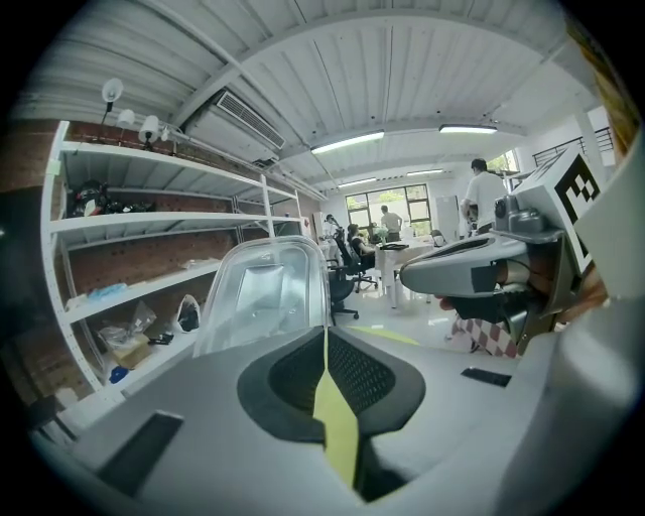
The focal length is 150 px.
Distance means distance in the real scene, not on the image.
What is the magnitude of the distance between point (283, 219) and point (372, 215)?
423.5 cm

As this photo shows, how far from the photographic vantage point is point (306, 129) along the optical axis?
2103 millimetres

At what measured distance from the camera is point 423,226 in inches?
213.90

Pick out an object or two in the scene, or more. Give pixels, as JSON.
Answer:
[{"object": "container", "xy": [265, 293]}]

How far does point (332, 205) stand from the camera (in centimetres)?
567.8

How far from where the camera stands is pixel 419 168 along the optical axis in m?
3.97

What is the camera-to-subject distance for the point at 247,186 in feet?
5.52

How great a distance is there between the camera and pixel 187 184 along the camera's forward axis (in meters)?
1.15

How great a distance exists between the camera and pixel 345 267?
2.04 metres

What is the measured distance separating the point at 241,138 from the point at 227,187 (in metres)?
0.73

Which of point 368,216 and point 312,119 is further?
point 368,216

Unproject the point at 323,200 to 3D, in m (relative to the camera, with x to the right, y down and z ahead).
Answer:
(0.003, -2.163, 5.714)

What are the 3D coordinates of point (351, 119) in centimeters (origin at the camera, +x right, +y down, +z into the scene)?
(45.6, -220.4, 195.7)

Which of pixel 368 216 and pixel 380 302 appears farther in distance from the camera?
pixel 368 216

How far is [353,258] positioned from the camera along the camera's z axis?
9.167ft

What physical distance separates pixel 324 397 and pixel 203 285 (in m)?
1.86

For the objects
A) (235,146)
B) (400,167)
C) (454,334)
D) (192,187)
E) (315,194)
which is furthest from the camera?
(315,194)

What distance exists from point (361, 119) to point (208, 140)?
228.4cm
